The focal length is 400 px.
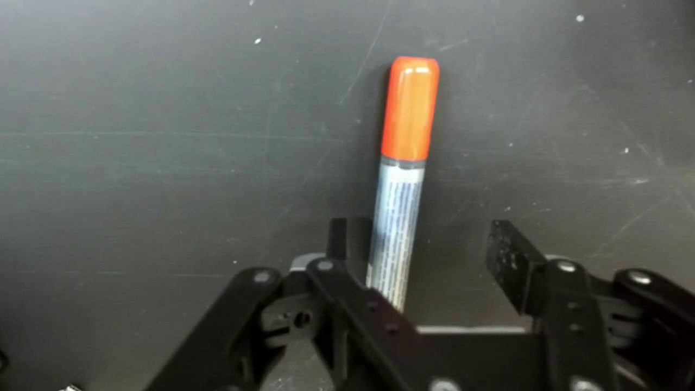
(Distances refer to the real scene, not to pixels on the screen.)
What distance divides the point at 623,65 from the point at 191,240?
19.4 cm

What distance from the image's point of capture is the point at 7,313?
0.190 meters

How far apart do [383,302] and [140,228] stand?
0.128 meters

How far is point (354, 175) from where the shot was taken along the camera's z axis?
6.71 inches

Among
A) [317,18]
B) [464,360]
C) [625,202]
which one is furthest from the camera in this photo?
[625,202]

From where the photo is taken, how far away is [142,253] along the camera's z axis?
0.592ft

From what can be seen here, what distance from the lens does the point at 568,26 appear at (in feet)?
0.496

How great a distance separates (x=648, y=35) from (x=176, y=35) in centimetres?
17.9

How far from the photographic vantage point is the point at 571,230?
0.603ft

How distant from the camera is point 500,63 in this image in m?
0.155

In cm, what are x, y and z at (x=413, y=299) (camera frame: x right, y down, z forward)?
(3.1, 5.0, 19.5)

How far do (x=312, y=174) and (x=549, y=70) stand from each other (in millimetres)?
103

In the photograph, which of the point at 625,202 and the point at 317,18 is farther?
the point at 625,202

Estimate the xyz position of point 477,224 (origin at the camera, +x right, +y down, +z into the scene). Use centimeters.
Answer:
(5.8, 1.2, 18.1)

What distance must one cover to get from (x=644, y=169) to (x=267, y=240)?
0.169 meters

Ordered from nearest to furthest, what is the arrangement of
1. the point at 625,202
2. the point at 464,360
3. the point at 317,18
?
1. the point at 464,360
2. the point at 317,18
3. the point at 625,202

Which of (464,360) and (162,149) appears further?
(162,149)

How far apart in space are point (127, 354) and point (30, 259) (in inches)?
2.52

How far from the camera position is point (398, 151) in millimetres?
151

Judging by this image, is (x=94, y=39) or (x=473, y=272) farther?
(x=473, y=272)

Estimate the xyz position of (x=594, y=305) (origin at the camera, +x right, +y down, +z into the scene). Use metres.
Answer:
(0.059, 0.026, 0.097)

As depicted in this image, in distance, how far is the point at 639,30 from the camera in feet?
0.500

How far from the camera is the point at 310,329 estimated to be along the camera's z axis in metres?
0.119
